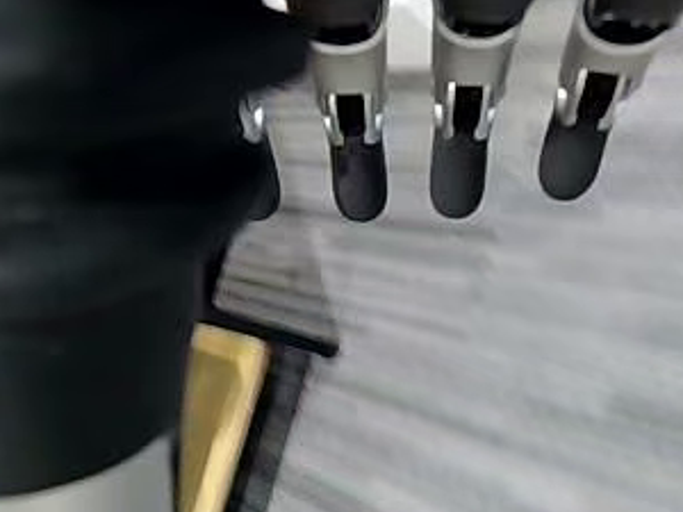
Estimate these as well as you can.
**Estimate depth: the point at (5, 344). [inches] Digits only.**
2.4

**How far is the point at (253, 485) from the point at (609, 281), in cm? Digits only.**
52.0

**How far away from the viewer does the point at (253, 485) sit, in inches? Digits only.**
36.5

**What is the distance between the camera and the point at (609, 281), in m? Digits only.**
0.713

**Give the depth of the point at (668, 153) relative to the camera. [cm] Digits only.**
71.7

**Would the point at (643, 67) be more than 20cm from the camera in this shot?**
no

